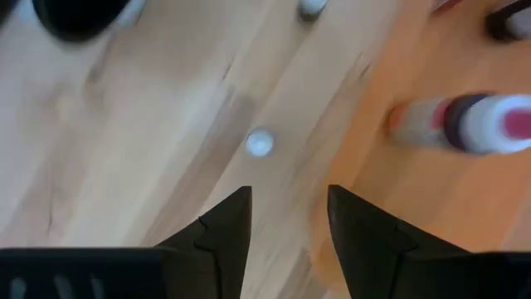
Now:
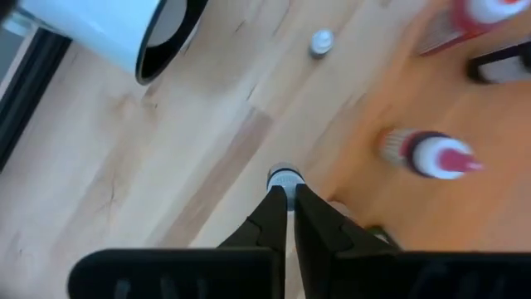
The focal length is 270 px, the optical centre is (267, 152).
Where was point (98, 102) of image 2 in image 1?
[22, 94]
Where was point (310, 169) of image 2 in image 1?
[308, 164]
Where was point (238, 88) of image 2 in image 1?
[211, 65]
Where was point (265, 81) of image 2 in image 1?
[245, 55]
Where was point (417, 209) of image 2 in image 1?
[440, 200]
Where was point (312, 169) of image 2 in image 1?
[310, 162]
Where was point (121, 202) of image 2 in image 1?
[65, 225]
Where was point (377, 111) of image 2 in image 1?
[385, 84]
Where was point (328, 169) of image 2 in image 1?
[331, 159]
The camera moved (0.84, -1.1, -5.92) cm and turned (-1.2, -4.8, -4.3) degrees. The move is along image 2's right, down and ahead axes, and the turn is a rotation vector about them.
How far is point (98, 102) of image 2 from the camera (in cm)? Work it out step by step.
Same point in image 1: (22, 94)
Lens distortion: small
Corrected for the turn = (22, 94) rotated by (1.2, 4.8, 4.3) degrees = (64, 76)
Shift in x = 64 - 98 = -34 px
Pixels from centre = 64 - 267 = -203 px
Depth = (focal length · move right - pixels from centre · move ahead) / shift = (270 · 0.84 - (-203) · (-5.92)) / (-34) = (226.8 - 1201.76) / (-34) = -974.96 / (-34) = 28.7 cm
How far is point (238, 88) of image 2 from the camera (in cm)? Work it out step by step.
Same point in image 1: (211, 65)
Lens distortion: small
Corrected for the turn = (211, 65) rotated by (1.2, 4.8, 4.3) degrees = (241, 57)
Shift in y = 57 - 88 = -31 px
Pixels from centre = 57 - 152 = -95 px
Depth = (focal length · move down - pixels from centre · move ahead) / shift = (270 · (-1.1) - (-95) · (-5.92)) / (-31) = (-297 - 562.4) / (-31) = -859.4 / (-31) = 27.7 cm
